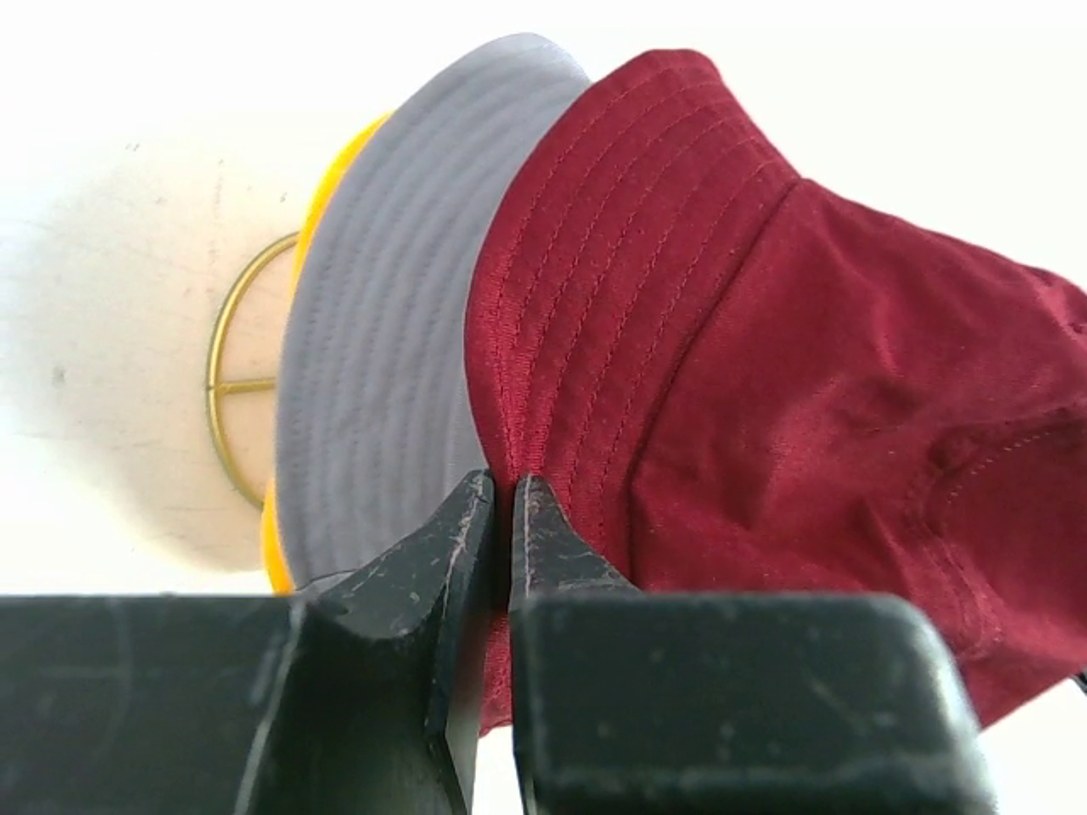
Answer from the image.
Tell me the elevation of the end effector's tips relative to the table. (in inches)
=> 6.7 inches.
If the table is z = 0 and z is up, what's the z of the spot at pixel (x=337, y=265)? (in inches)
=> 3.9 inches.
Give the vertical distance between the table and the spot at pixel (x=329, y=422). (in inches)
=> 4.1 inches.
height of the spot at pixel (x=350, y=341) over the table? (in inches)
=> 4.2 inches.
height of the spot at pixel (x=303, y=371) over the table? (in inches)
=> 3.8 inches.
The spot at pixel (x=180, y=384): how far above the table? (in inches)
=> 0.0 inches.
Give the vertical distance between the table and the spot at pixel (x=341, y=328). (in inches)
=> 4.1 inches.
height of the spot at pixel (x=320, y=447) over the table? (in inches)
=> 4.0 inches.
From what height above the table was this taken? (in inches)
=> 9.4 inches.
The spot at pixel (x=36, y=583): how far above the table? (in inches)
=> 0.0 inches.
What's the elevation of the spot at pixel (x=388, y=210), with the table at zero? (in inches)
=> 4.2 inches.
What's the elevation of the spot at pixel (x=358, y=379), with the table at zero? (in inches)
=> 4.3 inches.
